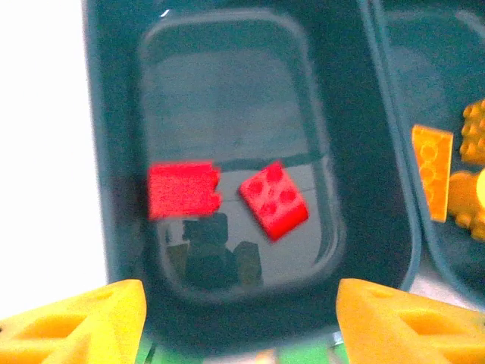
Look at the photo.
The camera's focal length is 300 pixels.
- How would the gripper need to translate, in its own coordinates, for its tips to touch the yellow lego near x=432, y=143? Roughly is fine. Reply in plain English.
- My fingers reach the yellow lego near x=432, y=143 once I move 14 cm right, 0 cm up and 14 cm forward.
